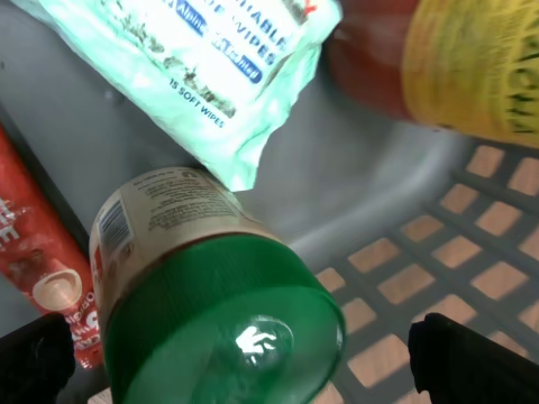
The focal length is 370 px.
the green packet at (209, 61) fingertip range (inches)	2.9
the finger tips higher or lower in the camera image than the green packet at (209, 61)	lower
